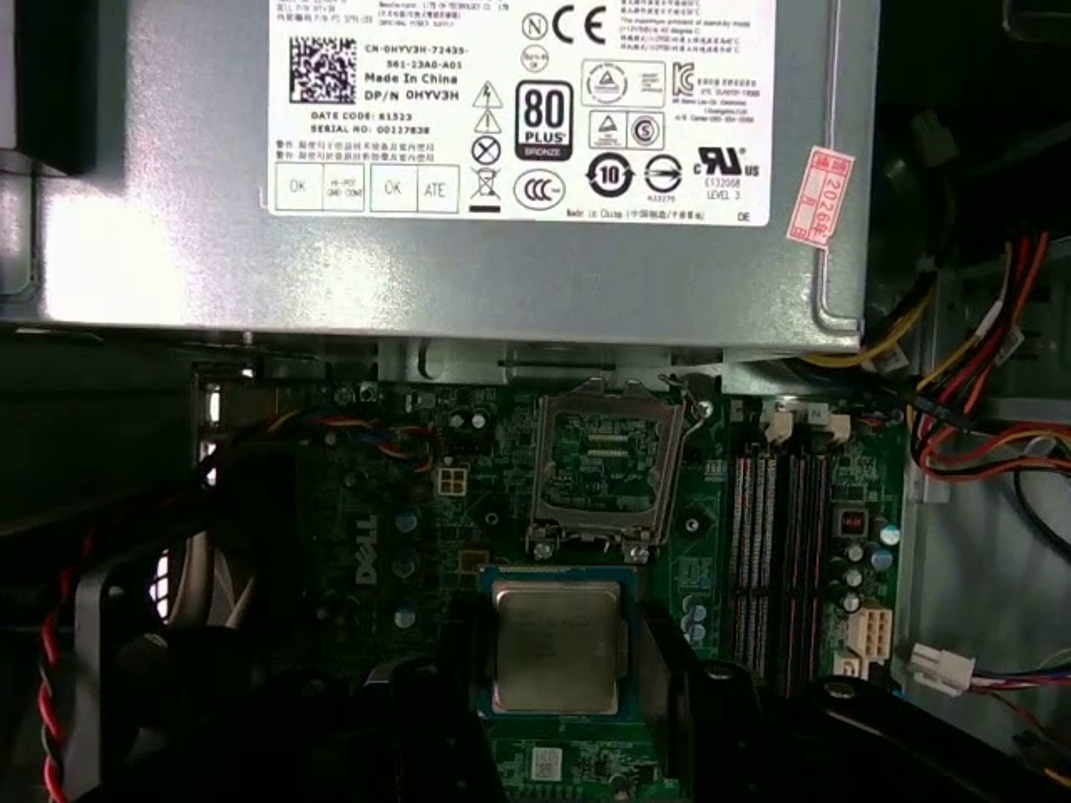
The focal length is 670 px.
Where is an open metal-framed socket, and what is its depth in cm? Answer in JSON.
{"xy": [606, 469], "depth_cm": 24.6}
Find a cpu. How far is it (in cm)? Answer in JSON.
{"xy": [556, 643], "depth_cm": 15.8}
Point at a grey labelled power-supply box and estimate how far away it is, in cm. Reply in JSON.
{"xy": [434, 169], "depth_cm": 10.1}
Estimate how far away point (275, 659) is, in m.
0.194
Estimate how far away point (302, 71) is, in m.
0.100
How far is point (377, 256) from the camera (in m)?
0.102
